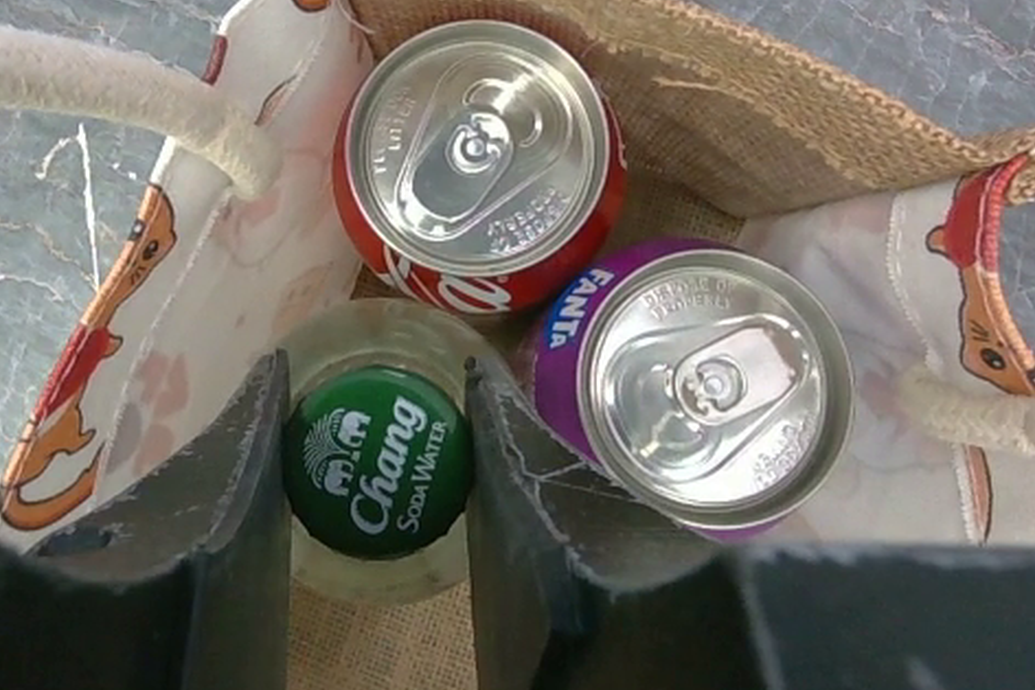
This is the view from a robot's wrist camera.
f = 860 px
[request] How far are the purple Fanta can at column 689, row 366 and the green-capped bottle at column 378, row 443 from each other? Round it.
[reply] approx. 3 inches
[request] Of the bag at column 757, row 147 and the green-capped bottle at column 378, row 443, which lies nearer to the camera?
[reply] the green-capped bottle
